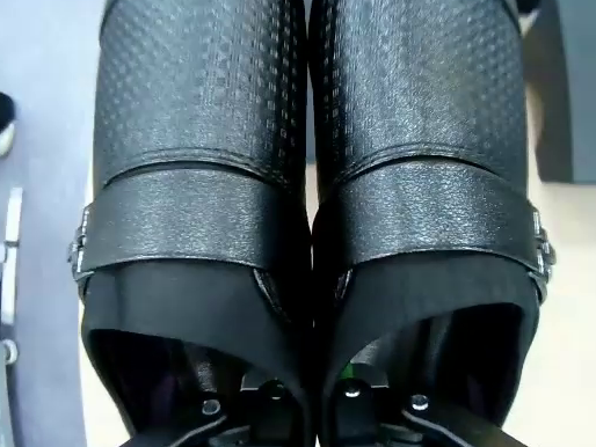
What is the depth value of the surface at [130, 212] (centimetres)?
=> 9.7 centimetres
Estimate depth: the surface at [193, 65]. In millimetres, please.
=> 107 millimetres
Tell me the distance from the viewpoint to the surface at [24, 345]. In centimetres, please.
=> 128.7 centimetres
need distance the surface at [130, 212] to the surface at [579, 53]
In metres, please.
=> 0.417 metres
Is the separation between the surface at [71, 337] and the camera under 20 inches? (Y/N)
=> N
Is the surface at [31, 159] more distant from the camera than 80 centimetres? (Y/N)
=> Y
